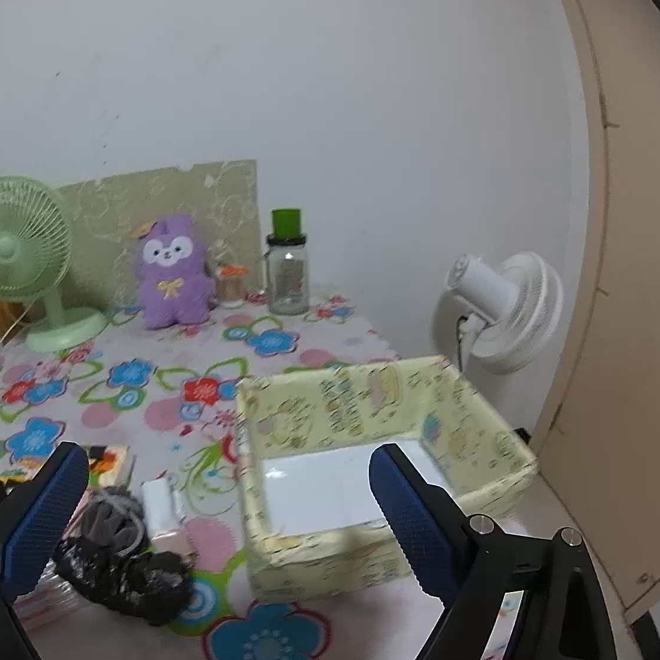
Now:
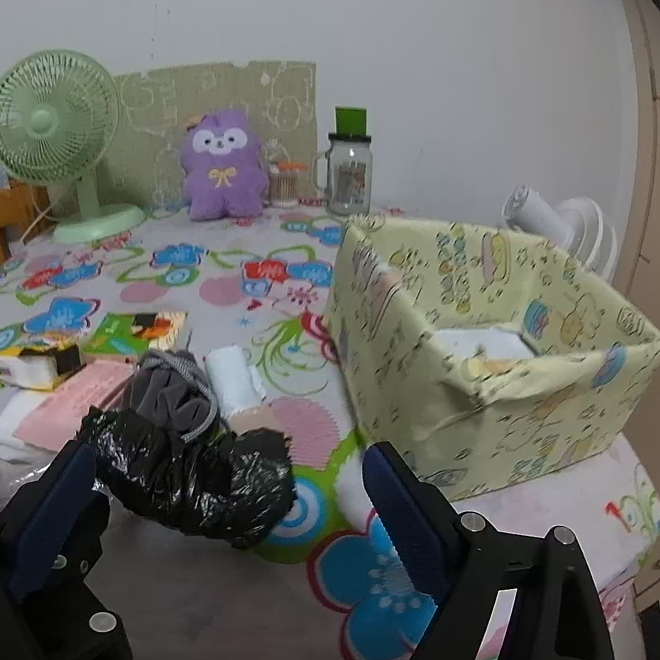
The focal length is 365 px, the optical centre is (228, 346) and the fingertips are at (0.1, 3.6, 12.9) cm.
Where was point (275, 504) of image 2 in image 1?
[174, 601]
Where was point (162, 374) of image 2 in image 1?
[105, 508]
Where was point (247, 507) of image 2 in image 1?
[156, 603]
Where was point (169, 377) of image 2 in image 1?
[110, 511]
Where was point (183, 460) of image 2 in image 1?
[118, 570]
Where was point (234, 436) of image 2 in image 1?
[151, 556]
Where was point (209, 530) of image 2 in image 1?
[136, 614]
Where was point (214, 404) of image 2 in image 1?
[140, 530]
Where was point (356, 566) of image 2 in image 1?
[235, 641]
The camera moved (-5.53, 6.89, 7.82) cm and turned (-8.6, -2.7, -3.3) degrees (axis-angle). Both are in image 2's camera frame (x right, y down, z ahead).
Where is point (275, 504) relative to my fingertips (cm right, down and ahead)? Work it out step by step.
Same point in image 1: (174, 601)
Lens distortion: too large to triangulate
Estimated depth ~ 14.6 cm
Right of the camera ~ 2.0 cm
Down from the camera ~ 6.8 cm
Offset = (right, down, depth) - fingertips = (2.0, 6.8, 14.6) - (0.1, 3.6, 12.9) = (1.9, 3.2, 1.7) cm
Would the fingertips close on that exact spot? no
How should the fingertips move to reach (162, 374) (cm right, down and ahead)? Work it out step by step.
Same point in image 1: (105, 508)
Lens distortion: too large to triangulate
Estimated depth ~ 21.0 cm
Right of the camera = (x - centre x) * depth / focal length = (162 - 228) * 21.0 / 365 = -3.8 cm
Down from the camera = (y - centre y) * depth / focal length = (374 - 346) * 21.0 / 365 = 1.6 cm
Offset = (right, down, depth) - fingertips = (-3.8, 1.6, 21.0) - (0.1, 3.6, 12.9) = (-3.9, -2.0, 8.1) cm
Would the fingertips close on that exact spot? no
